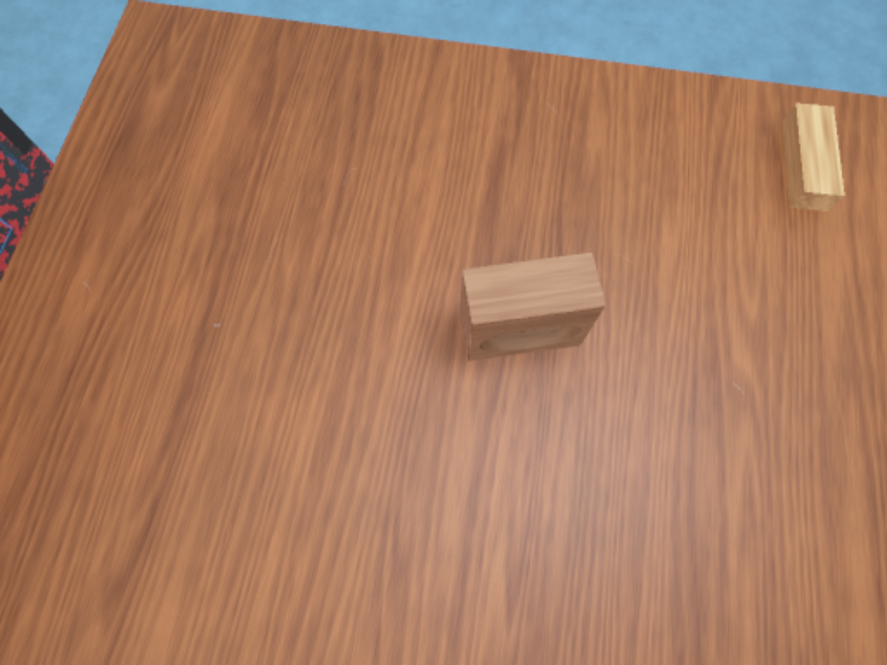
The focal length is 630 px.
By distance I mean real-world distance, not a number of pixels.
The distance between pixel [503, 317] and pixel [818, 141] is 23.8 cm.
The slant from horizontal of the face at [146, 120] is 0 degrees.
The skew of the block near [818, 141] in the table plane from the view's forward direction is 7 degrees.
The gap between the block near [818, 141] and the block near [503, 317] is 14.9 cm.
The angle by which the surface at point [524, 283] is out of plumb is 90 degrees.
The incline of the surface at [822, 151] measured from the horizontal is 0 degrees.
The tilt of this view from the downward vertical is 21 degrees.
